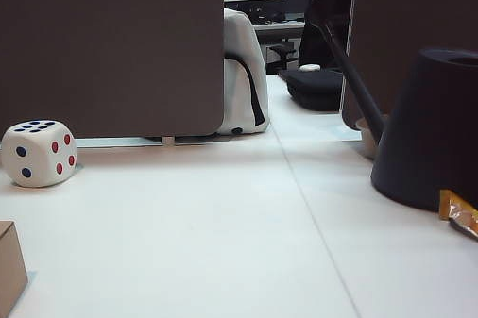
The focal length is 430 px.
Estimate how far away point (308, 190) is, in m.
0.579
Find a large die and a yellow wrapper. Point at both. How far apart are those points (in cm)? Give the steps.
Large die: at (39, 152), depth ≈ 60.3 cm
Yellow wrapper: at (459, 214), depth ≈ 46.8 cm
Difference in the image plane ≈ 50.8 cm
Depth difference = 60.3 − 46.8 = 13.5 cm
Straight-line distance = √(difference in the image plane² + depth difference²) = √(50.8² + 13.5²) = 52.6 cm
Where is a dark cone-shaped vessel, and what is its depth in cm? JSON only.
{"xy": [431, 125], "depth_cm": 49.1}
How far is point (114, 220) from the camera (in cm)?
52.8
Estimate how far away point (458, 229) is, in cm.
46.8
